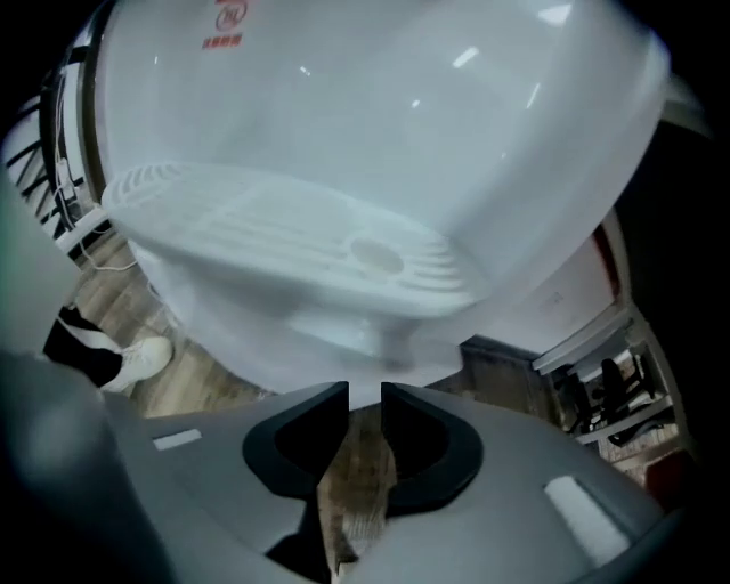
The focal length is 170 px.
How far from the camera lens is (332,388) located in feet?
0.319

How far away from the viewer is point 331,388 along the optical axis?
0.097 m

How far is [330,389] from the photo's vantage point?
95mm

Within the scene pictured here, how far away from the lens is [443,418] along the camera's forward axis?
5.8 centimetres

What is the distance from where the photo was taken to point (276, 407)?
0.067 meters
